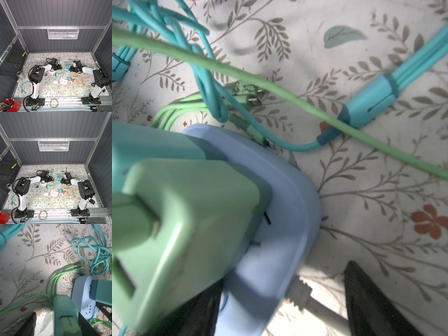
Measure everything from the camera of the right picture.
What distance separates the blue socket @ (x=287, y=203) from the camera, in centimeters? 8.4 centimeters
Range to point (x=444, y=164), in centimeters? 8.2 centimeters
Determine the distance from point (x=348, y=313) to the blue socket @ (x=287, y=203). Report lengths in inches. 2.3 inches
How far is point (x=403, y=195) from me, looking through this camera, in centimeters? 8.9 centimeters
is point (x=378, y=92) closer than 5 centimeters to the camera no
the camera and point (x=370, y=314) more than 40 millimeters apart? yes
